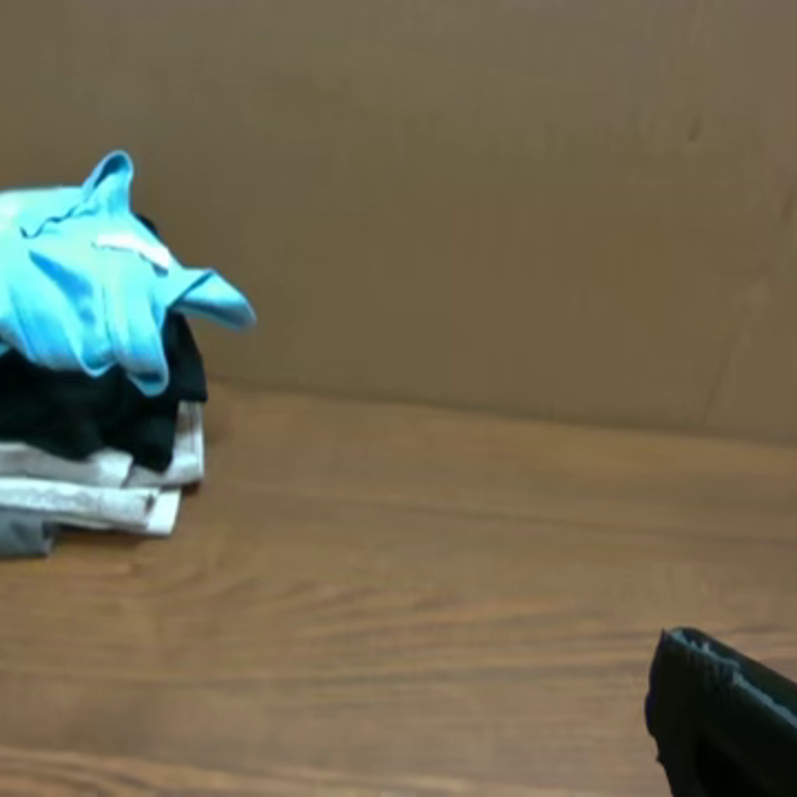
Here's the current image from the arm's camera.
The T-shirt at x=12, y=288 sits 13 inches from the gripper's fingertips.
